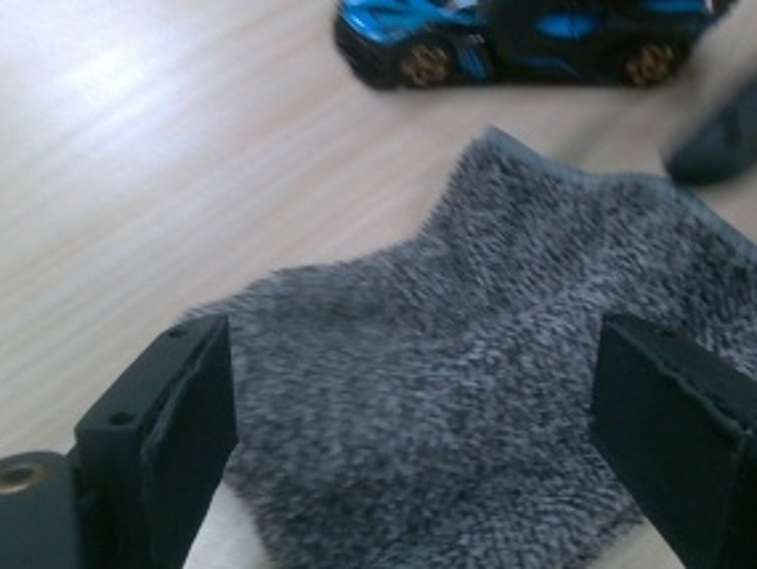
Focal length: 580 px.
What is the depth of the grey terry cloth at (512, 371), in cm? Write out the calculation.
True size ≈ 12.3 cm
Edges: (259, 527), (737, 234)
Apparent size = √((737 − 259)² + (527 − 234)²) = 561 px
Distance = focal length × true size ÷ apparent size = 580 × 12.3 ÷ 561 = 12.7 cm
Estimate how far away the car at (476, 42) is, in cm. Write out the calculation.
True size ≈ 13.9 cm
Edges: (336, 42), (697, 42)
Apparent size = 697 − 336 = 361 px
Distance = focal length × true size ÷ apparent size = 580 × 13.9 ÷ 361 = 22.3 cm
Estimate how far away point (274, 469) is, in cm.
11.8
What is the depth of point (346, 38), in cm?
22.6
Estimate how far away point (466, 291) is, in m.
0.159
